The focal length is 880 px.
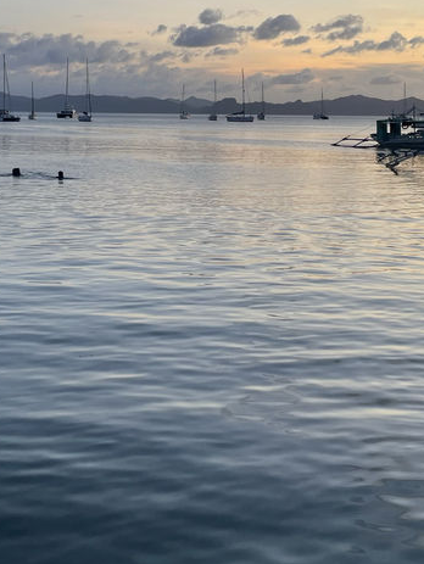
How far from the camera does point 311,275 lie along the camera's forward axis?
2561cm

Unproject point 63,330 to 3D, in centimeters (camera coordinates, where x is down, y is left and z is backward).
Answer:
(98, 300, -1802)

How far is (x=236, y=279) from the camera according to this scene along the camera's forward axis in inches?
972

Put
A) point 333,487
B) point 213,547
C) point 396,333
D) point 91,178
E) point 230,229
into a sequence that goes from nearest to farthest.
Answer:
point 213,547 → point 333,487 → point 396,333 → point 230,229 → point 91,178

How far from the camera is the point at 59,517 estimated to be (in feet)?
30.4

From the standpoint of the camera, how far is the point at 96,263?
88.9 feet

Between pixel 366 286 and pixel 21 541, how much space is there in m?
16.5

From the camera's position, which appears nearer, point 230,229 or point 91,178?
point 230,229

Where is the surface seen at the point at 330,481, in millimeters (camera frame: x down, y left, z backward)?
(2261, -1350, -10424)

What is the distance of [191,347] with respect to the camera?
16.9 m

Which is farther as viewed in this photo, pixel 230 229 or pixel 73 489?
pixel 230 229

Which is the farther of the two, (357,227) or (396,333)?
(357,227)

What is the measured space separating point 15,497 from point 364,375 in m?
7.13

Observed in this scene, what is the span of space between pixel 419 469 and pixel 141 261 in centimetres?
1779

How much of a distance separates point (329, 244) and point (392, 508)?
78.0 ft

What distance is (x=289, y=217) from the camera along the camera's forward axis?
4234 centimetres

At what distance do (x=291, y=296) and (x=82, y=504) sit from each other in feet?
43.4

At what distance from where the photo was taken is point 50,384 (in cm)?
1422

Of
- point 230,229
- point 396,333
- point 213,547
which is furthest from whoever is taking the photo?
point 230,229

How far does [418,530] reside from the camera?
9135 mm

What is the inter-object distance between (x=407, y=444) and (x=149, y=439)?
10.9 ft

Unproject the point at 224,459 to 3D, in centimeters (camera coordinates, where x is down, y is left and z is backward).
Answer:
(215, -15, -1108)

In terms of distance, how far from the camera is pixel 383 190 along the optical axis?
60447 mm
